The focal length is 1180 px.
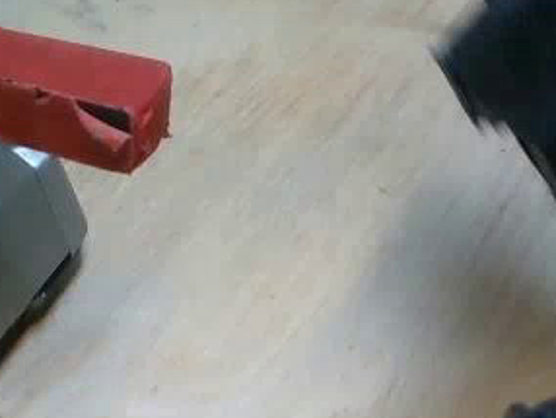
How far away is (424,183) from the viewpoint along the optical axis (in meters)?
0.46

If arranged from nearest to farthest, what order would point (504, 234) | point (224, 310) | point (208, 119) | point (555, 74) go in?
point (555, 74), point (224, 310), point (504, 234), point (208, 119)

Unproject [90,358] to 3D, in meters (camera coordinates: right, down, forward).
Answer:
(-0.061, 0.049, 0.382)

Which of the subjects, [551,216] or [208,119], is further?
[208,119]

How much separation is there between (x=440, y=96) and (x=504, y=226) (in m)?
0.09

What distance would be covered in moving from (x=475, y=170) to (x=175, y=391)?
0.16 m

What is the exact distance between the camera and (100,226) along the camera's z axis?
438mm

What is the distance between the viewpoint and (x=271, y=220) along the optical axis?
442 millimetres

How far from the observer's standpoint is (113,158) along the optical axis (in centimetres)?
22.9

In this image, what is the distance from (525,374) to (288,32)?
0.23 m

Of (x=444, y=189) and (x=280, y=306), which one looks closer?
(x=280, y=306)

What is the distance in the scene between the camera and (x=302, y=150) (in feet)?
1.58

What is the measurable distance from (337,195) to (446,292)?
6.6cm

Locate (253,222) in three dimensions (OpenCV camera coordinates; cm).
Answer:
(-0.9, 0.5, 44.2)

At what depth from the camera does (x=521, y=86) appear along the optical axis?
0.23 meters

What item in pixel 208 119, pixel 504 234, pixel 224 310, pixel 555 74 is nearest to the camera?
pixel 555 74

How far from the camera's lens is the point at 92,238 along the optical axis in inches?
17.04

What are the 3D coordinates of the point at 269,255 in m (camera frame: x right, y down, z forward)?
(-0.003, 0.017, 0.426)

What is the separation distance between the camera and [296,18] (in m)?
0.57

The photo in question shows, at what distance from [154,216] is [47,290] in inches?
2.44

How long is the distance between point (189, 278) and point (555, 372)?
0.411ft

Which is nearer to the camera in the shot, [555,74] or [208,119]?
[555,74]

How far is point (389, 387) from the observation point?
0.37 m
